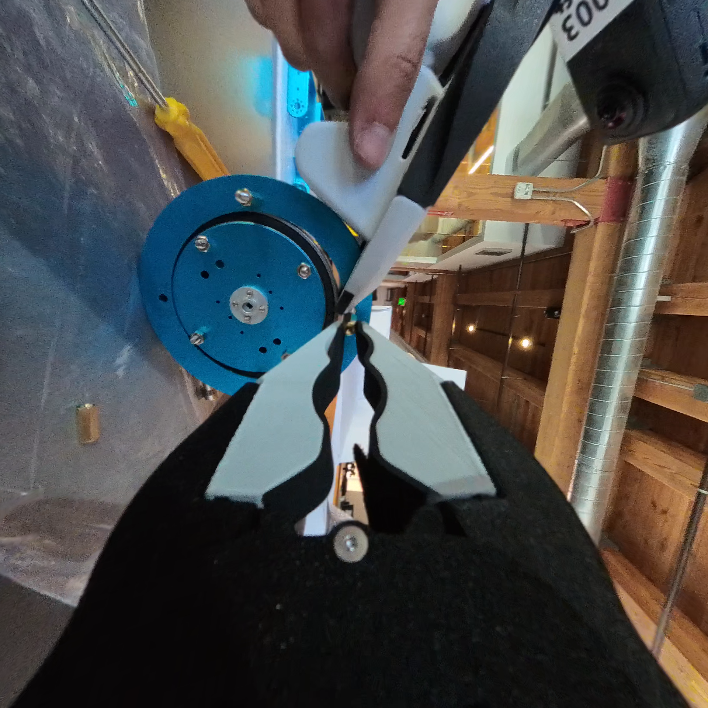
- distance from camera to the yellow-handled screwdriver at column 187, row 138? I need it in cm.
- 16.6 centimeters
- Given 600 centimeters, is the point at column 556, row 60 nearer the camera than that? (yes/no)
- yes
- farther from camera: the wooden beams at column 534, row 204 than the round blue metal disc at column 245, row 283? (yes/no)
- yes
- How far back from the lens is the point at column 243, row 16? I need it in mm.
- 247 millimeters
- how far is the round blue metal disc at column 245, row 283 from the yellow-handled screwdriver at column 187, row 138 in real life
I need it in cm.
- 9.5 centimeters
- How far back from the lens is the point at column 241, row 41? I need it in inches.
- 9.7 inches
